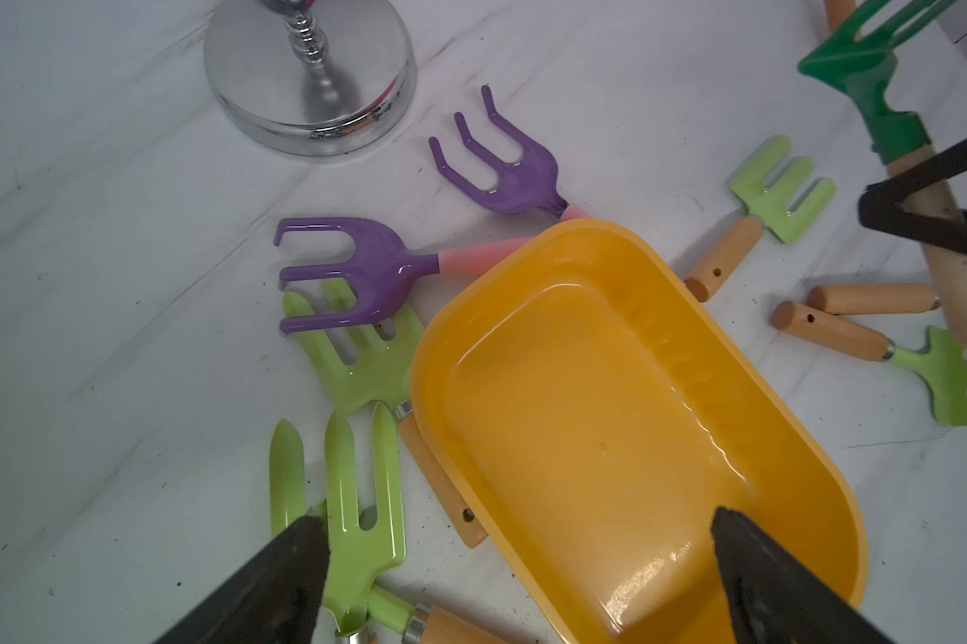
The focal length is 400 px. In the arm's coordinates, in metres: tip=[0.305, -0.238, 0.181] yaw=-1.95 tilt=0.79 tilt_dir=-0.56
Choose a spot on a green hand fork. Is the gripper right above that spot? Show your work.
Green hand fork: at (377, 378)
Where the gripper would land: (469, 483)
Gap right in the image ≈ -0.054 m
Gap up in the image ≈ 0.053 m
Image right, in the arm's axes = (cos(yaw), sin(yaw)) = (cos(-1.95), sin(-1.95)) = (-0.370, -0.929)
Image up, in the arm's axes = (-sin(yaw), cos(yaw)) = (0.929, -0.370)
Move = gap right × image right + gap up × image up = -0.054 × (-0.370, -0.929) + 0.053 × (0.929, -0.370) = (0.069, 0.031) m
Goal = tip + move = (0.305, -0.238) + (0.069, 0.031) = (0.374, -0.207) m
Length of the move = √(0.069² + 0.031²) = 0.076 m
Lined up (within 0.02 m)? 0.076 ≥ 0.02, so no
